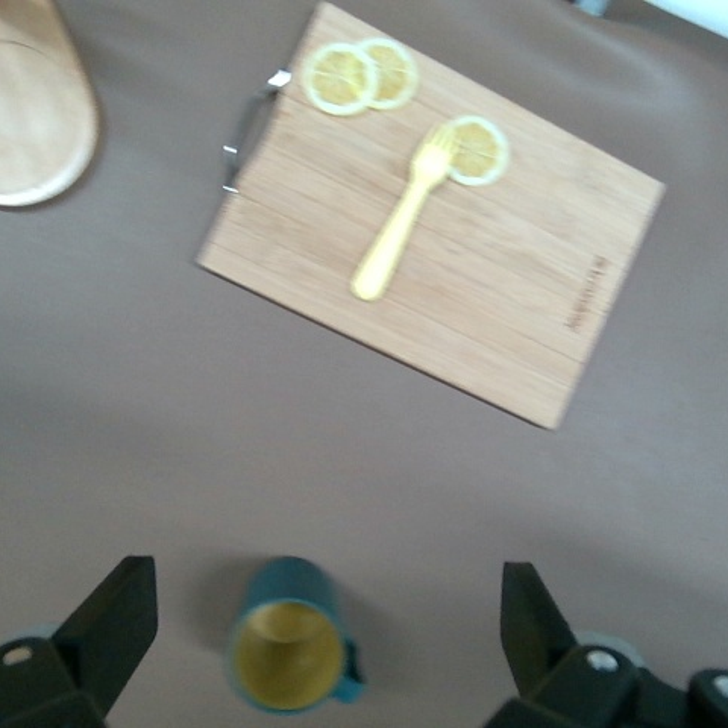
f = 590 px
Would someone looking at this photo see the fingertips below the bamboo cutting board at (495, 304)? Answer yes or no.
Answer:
Yes.
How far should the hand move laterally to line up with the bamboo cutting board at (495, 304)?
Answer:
Laterally, the bamboo cutting board at (495, 304) lies away from the gripper tips by 11.8 cm to the right.
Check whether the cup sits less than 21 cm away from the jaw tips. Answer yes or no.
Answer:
no
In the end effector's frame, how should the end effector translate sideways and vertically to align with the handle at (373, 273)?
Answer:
The sideways and vertical offset from the gripper's axis to the handle at (373, 273) is 1.5 cm to the right and 11.3 cm up.
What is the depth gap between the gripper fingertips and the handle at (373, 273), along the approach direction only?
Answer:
The handle at (373, 273) lies ahead of the gripper tips, along the gripper axis, by 32.8 cm.
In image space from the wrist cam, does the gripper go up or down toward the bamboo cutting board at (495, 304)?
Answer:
For the fingers to point right at the bamboo cutting board at (495, 304), the wrist-cam view says move up.
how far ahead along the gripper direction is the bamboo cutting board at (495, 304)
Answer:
The along-axis distance from the fingertips to the bamboo cutting board at (495, 304) works out to 34.4 cm.
